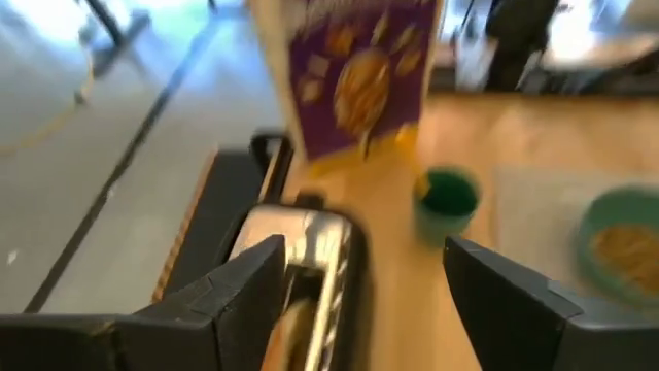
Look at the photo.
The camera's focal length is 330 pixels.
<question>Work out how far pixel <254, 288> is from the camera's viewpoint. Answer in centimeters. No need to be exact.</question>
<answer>Looking through the camera, pixel <254, 288> is about 8 centimeters away.</answer>
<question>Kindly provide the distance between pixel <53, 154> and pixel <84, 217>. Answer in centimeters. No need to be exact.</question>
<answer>The distance separating pixel <53, 154> and pixel <84, 217> is roughly 59 centimeters.</answer>
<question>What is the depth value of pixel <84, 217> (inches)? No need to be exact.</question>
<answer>Seen from the camera, pixel <84, 217> lies at a depth of 63 inches.</answer>
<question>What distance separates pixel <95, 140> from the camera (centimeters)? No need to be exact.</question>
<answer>The range from the camera to pixel <95, 140> is 190 centimeters.</answer>
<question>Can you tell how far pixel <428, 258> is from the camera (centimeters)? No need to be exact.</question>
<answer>The range from the camera to pixel <428, 258> is 46 centimeters.</answer>
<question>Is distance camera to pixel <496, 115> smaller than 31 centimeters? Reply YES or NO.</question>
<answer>NO</answer>
